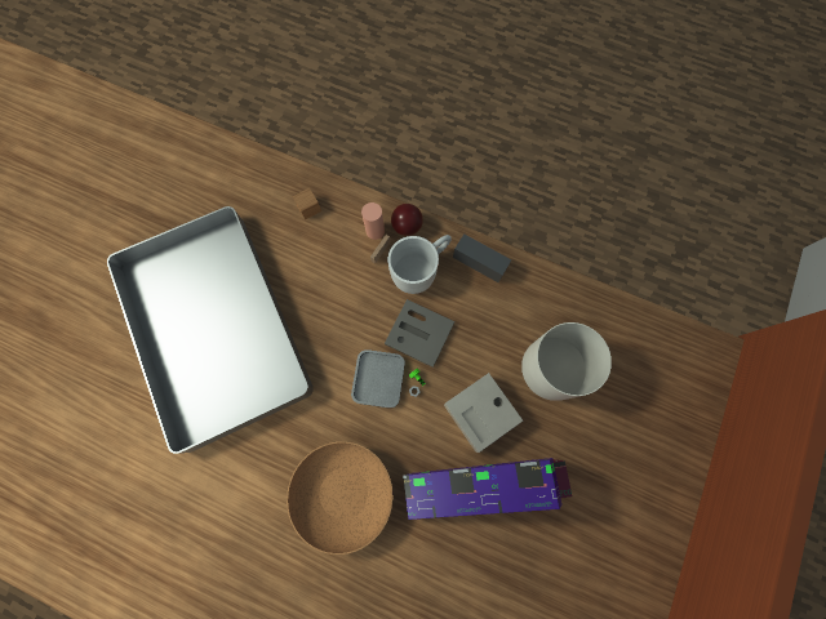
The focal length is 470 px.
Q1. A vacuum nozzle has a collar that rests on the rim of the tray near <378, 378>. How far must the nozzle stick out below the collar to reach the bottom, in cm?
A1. 0.9 centimetres

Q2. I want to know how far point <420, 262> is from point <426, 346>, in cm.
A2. 15.4 centimetres

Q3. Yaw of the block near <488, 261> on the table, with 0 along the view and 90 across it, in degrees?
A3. 58 degrees

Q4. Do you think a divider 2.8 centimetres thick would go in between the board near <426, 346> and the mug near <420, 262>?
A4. no

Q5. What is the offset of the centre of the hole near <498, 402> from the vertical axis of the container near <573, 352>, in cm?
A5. 11.9 centimetres

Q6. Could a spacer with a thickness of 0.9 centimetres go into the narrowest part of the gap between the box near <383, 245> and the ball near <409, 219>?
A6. yes

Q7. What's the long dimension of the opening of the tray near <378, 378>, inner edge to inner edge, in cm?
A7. 8.2 centimetres

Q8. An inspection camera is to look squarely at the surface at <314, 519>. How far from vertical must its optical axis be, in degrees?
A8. 31 degrees

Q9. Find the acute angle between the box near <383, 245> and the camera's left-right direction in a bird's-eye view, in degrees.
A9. 57 degrees

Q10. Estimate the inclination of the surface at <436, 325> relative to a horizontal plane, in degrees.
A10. 0 degrees

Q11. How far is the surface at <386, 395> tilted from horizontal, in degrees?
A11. 0 degrees

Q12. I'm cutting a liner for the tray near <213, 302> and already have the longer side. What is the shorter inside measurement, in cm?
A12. 22.5 centimetres

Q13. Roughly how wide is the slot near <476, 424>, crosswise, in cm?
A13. 2.2 centimetres

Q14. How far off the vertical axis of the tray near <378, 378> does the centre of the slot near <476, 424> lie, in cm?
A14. 17.4 centimetres

